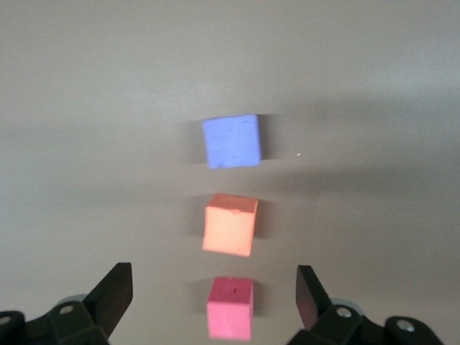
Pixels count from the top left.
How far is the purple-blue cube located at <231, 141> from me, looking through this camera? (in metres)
0.324 m from the camera.
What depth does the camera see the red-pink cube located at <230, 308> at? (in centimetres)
Close to 38.3 cm.
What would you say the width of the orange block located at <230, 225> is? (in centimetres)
Around 6.4 cm across.
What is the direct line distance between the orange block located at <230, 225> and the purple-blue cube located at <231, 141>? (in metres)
About 0.107 m.
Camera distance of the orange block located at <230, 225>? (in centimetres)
Estimated at 35.4 cm.
